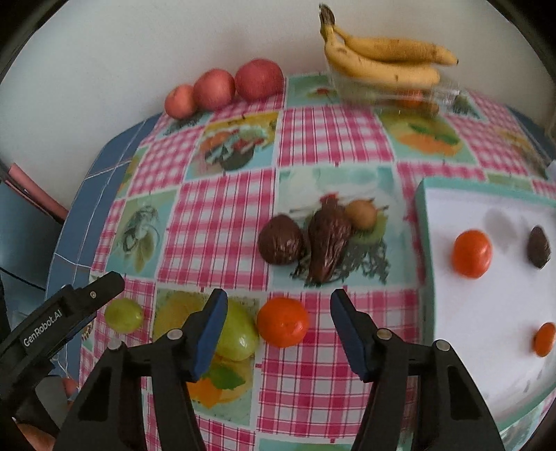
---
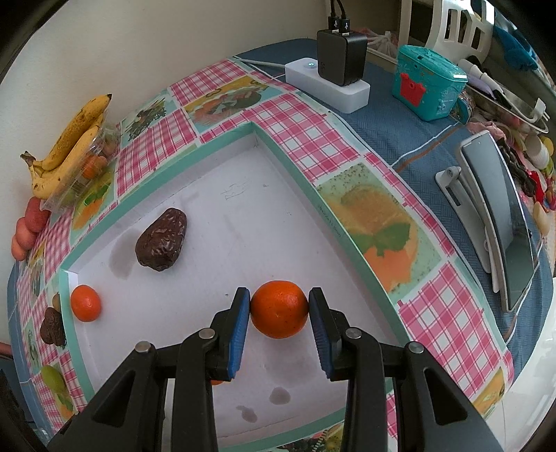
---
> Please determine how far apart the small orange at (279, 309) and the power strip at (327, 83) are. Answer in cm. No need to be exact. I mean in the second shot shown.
About 24cm apart.
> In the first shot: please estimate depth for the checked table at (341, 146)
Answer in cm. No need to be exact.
It's about 21cm away.
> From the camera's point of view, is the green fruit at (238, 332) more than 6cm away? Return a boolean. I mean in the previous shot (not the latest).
true
